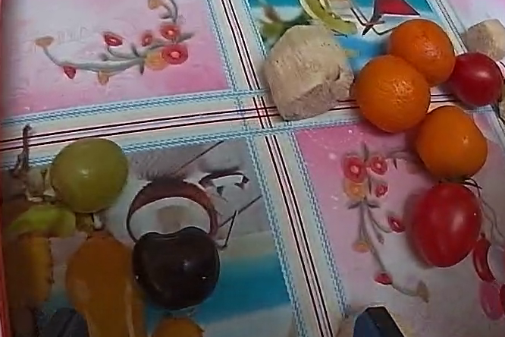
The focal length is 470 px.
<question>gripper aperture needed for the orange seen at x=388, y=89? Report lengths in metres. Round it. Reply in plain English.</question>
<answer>0.03 metres wide.</answer>
